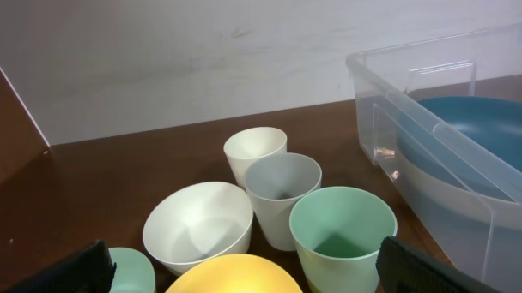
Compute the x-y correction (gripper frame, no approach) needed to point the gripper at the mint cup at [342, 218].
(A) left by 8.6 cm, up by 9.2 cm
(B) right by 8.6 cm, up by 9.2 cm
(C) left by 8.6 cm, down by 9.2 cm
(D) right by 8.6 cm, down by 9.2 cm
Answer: (D) right by 8.6 cm, down by 9.2 cm
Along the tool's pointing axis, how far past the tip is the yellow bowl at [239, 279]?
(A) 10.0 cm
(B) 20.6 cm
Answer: (A) 10.0 cm
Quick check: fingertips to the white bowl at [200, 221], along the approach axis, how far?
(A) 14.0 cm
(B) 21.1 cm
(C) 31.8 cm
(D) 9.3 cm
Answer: (B) 21.1 cm
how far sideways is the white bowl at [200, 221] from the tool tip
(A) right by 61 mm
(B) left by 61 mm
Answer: (B) left by 61 mm
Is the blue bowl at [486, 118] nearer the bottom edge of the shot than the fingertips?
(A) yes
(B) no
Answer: (B) no
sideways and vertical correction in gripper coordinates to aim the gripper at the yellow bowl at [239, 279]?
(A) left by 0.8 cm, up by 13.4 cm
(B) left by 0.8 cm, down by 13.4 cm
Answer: (B) left by 0.8 cm, down by 13.4 cm
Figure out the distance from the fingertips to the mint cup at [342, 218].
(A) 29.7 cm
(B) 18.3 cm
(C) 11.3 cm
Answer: (B) 18.3 cm
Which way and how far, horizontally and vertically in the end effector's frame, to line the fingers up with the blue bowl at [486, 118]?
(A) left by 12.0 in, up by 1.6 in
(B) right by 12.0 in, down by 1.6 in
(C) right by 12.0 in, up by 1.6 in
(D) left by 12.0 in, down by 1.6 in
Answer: (B) right by 12.0 in, down by 1.6 in
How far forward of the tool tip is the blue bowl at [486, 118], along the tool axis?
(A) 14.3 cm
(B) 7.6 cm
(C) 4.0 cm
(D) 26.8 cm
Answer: (D) 26.8 cm
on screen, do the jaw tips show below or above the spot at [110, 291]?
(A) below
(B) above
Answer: (B) above
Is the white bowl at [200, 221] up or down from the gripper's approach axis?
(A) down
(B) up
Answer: (A) down
